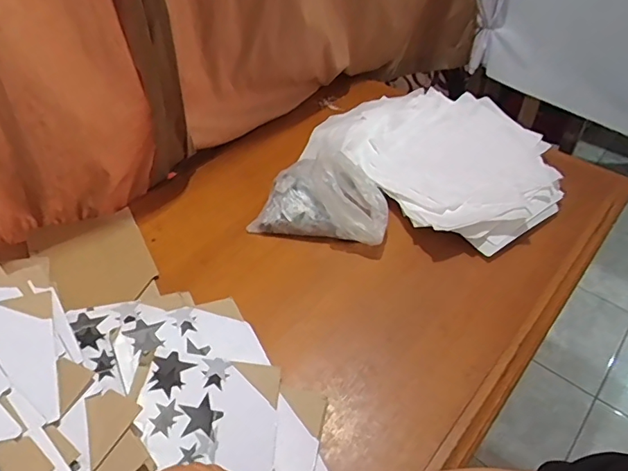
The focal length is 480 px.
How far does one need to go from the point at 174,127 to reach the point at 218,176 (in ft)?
0.448

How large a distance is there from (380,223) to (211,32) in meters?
0.509

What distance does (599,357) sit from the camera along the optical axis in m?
1.621

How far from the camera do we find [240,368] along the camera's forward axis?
0.705 meters

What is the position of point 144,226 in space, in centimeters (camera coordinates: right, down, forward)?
(-33.0, -1.7, 94.5)

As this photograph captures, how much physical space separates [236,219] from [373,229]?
0.274m

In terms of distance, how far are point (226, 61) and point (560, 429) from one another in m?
1.368

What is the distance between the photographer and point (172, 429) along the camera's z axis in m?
0.619

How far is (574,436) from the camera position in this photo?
141.5 cm

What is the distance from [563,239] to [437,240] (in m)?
0.288

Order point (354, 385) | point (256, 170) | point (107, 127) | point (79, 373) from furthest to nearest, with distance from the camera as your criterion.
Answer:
point (256, 170) → point (107, 127) → point (354, 385) → point (79, 373)

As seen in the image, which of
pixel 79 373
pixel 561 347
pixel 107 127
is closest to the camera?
pixel 79 373

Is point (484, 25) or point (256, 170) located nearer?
point (256, 170)

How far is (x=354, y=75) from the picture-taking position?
132.3cm

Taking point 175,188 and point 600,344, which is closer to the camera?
point 175,188

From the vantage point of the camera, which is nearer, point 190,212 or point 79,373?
point 79,373

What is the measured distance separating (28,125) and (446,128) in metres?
0.810

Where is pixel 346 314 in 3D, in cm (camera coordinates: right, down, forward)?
(5.4, 13.2, 81.1)

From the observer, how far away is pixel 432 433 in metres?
0.678

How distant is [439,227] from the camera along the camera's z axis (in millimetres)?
863

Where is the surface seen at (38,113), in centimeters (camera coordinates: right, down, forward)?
(-41.6, -18.4, 73.4)

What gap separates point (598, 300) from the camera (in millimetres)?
1742

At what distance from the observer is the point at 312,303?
82.4 centimetres
